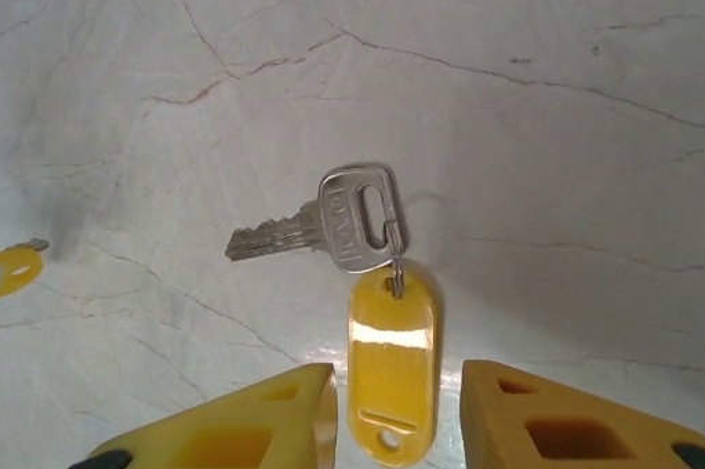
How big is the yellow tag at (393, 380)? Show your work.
Actual span ≈ 4.2 cm
Edge pixels: (393, 295), (393, 465)
Span in the image = 465 − 295 = 170 px
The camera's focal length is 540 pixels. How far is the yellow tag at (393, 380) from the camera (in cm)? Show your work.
Distance from the camera = focal length × actual span ÷ span in the image = 540 × 4.2 ÷ 170 = 13.3 cm
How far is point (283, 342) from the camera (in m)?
0.143
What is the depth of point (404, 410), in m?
0.126
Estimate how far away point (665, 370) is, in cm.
10.4
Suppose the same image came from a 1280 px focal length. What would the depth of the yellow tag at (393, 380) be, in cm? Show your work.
Distance from the camera = focal length × actual span ÷ span in the image = 1280 × 4.2 ÷ 170 = 31.6 cm
